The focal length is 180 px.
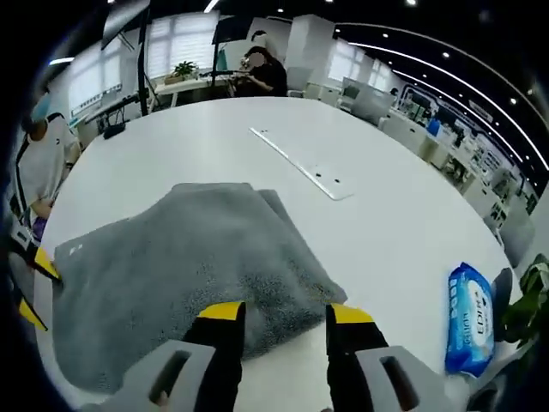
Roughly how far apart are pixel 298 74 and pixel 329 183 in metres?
2.17

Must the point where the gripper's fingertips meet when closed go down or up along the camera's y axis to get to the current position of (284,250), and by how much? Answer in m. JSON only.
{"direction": "up", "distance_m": 0.028}

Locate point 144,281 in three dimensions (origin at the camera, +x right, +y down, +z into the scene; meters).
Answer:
(-0.117, 0.051, 0.114)

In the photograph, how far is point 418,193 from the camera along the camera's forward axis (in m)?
0.34

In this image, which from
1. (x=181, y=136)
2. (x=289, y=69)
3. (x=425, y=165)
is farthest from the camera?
(x=289, y=69)

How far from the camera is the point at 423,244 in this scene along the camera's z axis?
8.99 inches

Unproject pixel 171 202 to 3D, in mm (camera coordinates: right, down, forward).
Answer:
(-114, -18, 160)

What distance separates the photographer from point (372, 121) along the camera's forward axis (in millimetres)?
1665

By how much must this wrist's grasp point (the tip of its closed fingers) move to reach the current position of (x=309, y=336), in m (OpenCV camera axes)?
(0.011, 0.044, 0.003)

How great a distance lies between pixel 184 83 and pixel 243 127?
75.60 inches

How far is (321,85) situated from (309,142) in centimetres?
310.5

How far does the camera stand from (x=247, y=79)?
1.51m

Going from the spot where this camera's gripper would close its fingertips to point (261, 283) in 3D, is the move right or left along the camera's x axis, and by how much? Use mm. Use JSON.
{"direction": "left", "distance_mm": 29}

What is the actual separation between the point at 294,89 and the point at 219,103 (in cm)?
165.6

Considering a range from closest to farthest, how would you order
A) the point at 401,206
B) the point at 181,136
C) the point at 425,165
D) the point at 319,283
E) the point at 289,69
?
1. the point at 319,283
2. the point at 401,206
3. the point at 181,136
4. the point at 425,165
5. the point at 289,69

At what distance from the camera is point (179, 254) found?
0.13 meters

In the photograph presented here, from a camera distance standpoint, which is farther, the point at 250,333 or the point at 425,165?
the point at 425,165

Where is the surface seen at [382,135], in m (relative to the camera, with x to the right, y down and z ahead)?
(0.425, -0.367, 0.635)

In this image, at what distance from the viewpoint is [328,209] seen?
0.24 meters

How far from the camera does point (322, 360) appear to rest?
4.57 inches

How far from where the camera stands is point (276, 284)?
0.14m

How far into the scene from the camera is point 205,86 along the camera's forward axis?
146.1cm

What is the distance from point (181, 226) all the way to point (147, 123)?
1.864 ft

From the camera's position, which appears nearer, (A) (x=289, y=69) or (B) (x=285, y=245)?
(B) (x=285, y=245)

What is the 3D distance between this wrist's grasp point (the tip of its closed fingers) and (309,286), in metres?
0.02

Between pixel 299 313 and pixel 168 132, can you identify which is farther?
pixel 168 132

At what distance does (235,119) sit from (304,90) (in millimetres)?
1901
